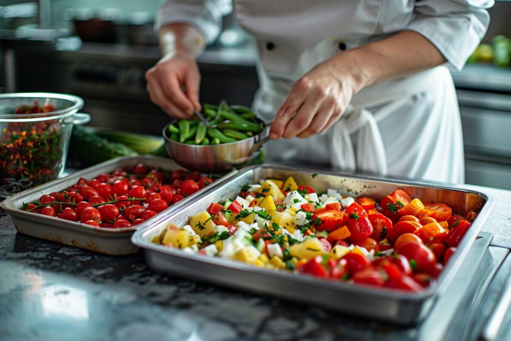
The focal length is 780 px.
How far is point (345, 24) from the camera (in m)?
1.275
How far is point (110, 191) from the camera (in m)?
1.126
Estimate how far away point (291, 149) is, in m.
1.469
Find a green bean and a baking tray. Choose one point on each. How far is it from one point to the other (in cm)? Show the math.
Green bean: pixel (242, 126), depth ≈ 124.0 cm
Baking tray: pixel (310, 284), depth ≈ 84.2 cm
Offset across the image ≈ 20.9 cm
Depth offset = 124.0 - 84.2 = 39.8 cm
Distance = √(offset across the image² + depth offset²) = √(20.9² + 39.8²) = 45.0 cm
